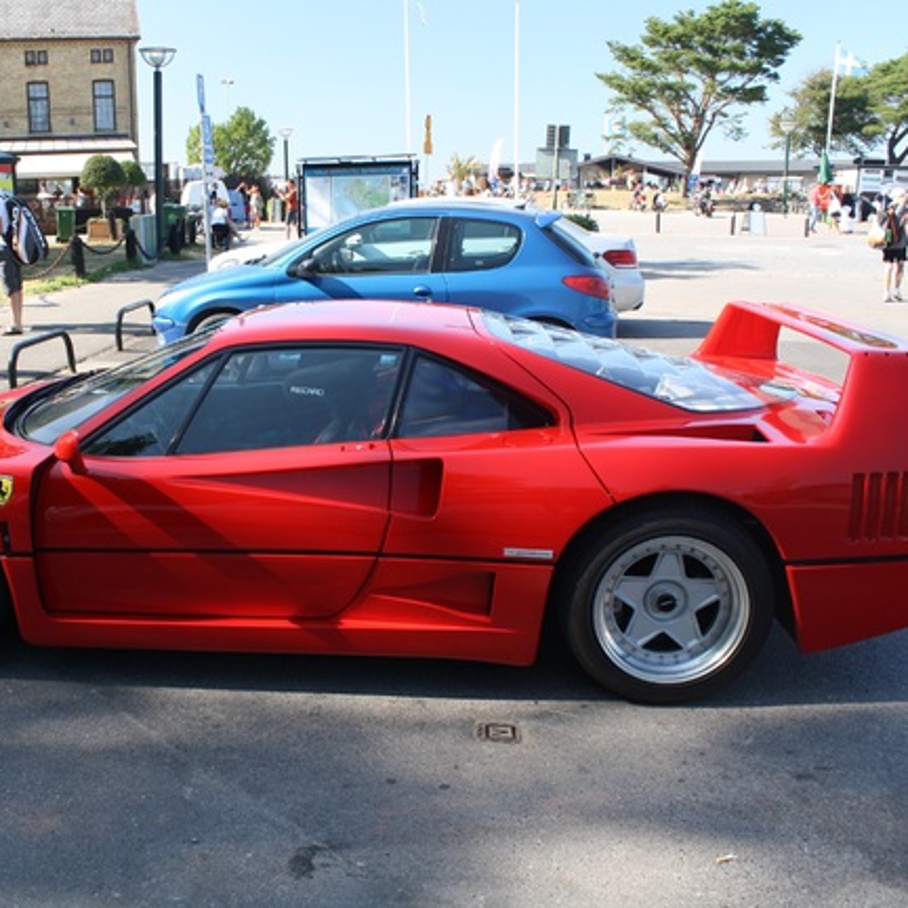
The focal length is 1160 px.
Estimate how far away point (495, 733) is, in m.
3.98
